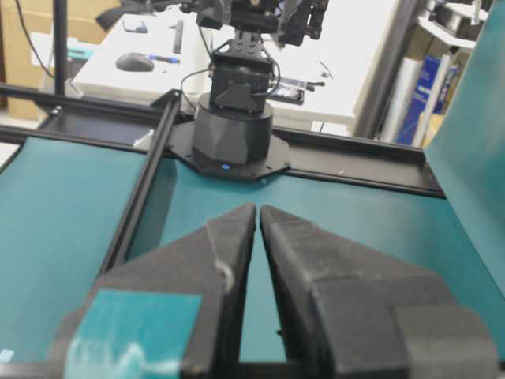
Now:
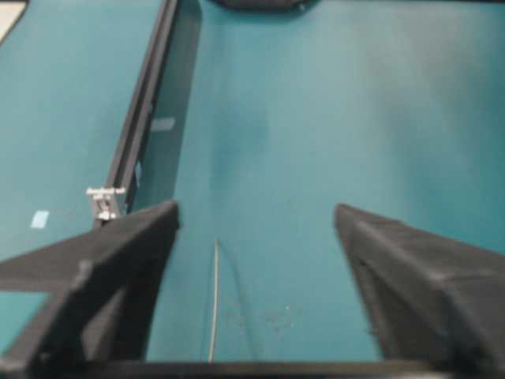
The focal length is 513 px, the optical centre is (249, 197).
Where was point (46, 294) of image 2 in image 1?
on the gripper
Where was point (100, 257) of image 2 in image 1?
on the gripper
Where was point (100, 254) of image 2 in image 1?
on the gripper
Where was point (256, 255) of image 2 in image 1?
out of view
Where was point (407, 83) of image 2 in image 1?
hidden
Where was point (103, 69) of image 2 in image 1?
[84, 216]
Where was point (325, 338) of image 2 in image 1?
out of view
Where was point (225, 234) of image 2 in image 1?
out of view
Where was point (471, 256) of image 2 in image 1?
on the gripper
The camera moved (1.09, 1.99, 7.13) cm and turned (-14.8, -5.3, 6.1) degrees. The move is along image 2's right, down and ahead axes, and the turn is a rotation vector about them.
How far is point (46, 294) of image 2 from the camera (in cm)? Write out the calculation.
Same point in image 1: it moves with the camera, so can't triangulate
Estimated depth ≈ 8.0 cm
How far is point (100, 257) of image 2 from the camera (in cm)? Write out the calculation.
Same point in image 1: it moves with the camera, so can't triangulate
Estimated depth ≈ 9.5 cm
